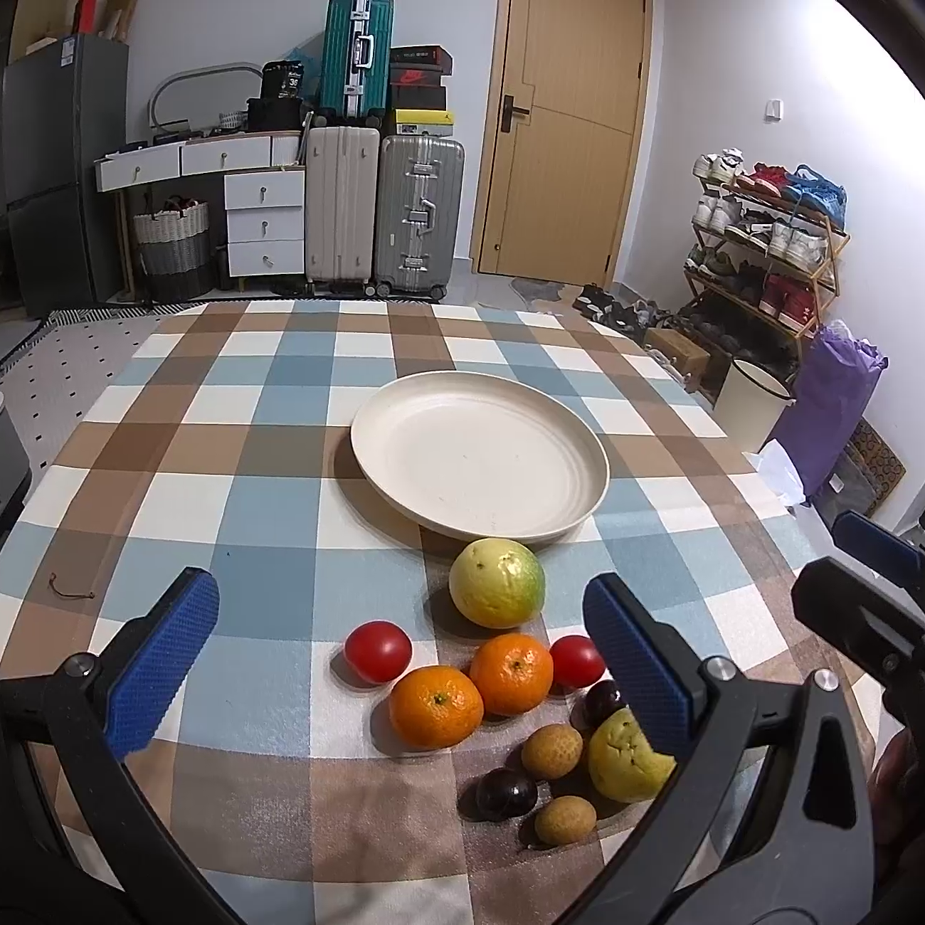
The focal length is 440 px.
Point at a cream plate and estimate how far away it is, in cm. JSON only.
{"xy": [479, 455], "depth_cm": 35.3}
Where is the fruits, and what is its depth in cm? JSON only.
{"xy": [504, 683], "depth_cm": 18.1}
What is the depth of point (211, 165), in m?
1.542
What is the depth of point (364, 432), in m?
0.345
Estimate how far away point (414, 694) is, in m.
0.172
